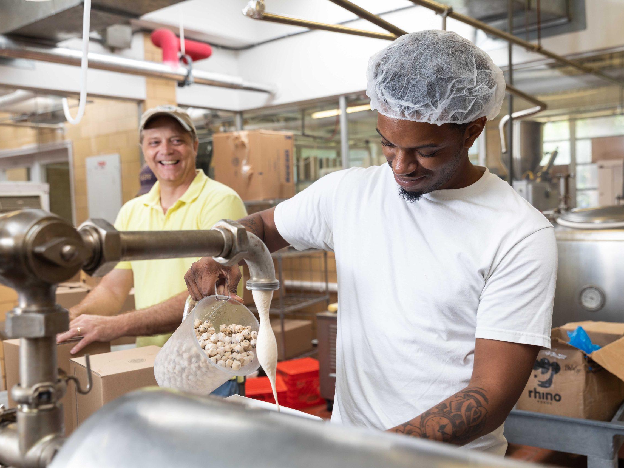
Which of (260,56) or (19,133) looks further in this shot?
(260,56)

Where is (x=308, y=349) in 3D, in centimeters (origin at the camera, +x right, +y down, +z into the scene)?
(-3, 94, 464)

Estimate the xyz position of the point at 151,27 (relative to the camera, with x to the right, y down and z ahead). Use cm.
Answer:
(-130, -167, 464)

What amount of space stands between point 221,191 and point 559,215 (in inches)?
74.3

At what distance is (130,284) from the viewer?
1970 mm

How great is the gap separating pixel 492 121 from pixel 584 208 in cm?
159

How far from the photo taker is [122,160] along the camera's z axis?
15.6 ft

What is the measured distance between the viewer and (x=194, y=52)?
4523 mm

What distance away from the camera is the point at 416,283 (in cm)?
112

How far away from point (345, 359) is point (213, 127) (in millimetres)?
4510

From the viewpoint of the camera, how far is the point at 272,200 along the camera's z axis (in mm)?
4311

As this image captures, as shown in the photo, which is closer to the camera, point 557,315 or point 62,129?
point 557,315

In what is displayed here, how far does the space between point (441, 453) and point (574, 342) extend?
1.57 m

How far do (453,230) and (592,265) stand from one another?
1.84m

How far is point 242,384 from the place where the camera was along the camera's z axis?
166 centimetres

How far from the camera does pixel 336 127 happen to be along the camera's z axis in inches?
197

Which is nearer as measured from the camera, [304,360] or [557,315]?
[557,315]

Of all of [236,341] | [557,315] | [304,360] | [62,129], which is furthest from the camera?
[62,129]

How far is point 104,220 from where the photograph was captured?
1.87ft

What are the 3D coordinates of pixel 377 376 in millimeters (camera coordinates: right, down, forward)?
(132, 287, 1159)

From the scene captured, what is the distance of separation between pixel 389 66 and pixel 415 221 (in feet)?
1.03

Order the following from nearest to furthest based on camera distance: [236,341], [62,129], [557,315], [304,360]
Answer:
1. [236,341]
2. [557,315]
3. [304,360]
4. [62,129]

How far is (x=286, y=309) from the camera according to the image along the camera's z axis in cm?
421
